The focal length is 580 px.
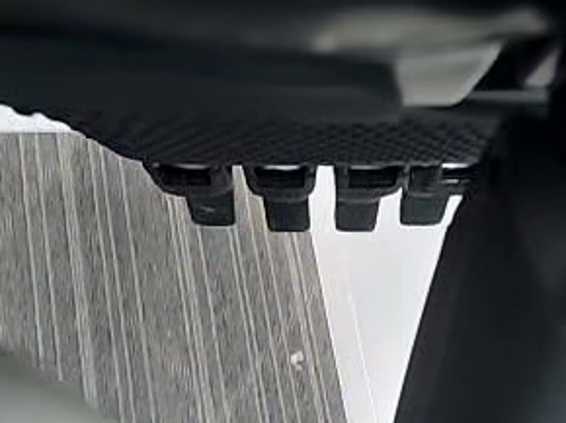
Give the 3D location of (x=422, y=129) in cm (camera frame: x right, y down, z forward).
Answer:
(1.6, -0.9, 6.7)

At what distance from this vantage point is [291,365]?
0.675 m

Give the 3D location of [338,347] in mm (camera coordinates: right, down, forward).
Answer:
(66, 161, 678)

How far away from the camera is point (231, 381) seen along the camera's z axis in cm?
65.2

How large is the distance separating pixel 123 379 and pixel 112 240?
6.38 inches

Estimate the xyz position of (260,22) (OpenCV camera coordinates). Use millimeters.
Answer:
(-2, -16, 54)

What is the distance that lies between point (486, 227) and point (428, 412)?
20mm

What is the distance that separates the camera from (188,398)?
63.5 cm

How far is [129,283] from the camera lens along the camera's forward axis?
2.220 feet

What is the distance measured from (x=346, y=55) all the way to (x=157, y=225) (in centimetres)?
67.6

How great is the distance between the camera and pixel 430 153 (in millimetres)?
73

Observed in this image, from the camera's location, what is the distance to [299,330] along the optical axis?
69.5cm

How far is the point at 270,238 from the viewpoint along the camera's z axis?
2.417ft

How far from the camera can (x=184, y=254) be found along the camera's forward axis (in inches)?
27.75

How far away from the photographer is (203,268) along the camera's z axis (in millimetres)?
703

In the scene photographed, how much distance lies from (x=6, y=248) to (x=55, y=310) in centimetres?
8.7

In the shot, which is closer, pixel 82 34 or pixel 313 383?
pixel 82 34

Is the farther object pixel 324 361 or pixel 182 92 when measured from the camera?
pixel 324 361

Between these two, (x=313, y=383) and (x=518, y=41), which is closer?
(x=518, y=41)

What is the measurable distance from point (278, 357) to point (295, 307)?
6.7 centimetres

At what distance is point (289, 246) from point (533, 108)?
0.681 metres
